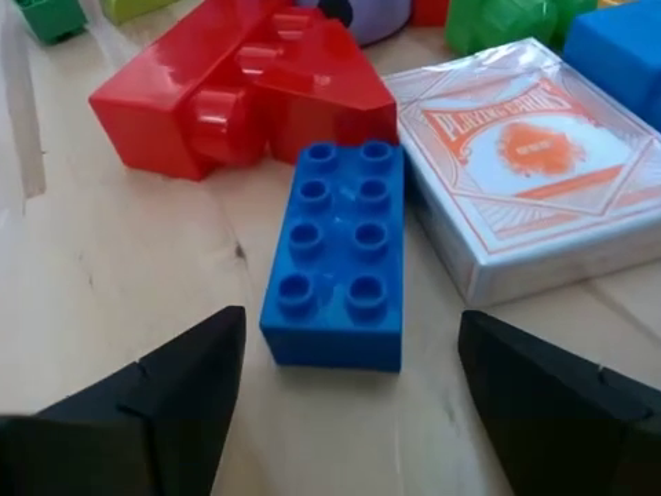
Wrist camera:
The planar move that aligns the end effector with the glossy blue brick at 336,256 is 0.4 centimeters to the left and 1.5 centimeters up.
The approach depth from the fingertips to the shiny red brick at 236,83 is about 8.1 centimeters.
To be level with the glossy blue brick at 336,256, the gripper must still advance 0.7 centimeters.
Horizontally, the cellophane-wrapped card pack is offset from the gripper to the right.
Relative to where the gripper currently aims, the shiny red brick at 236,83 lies 3.9 centimeters to the left and 5.6 centimeters up.
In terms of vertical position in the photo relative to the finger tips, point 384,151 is further up.
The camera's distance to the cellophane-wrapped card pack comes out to 12.3 centimeters.
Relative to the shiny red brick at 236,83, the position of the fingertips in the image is lower.
